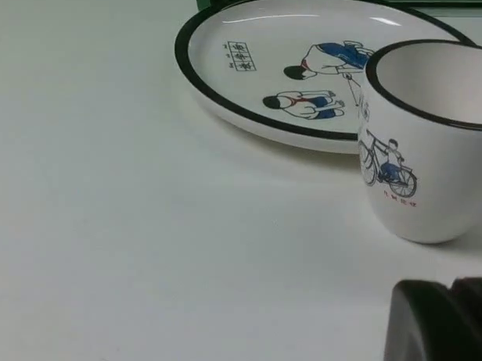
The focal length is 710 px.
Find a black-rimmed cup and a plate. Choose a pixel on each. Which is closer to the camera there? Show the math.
Black-rimmed cup: at (458, 106), depth ≈ 33.1 cm
Plate: at (274, 49), depth ≈ 47.2 cm
Depths: 33.1 < 47.2
Closer to the camera: black-rimmed cup
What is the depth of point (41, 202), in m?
0.348
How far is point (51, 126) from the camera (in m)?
0.404
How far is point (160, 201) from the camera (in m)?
0.350
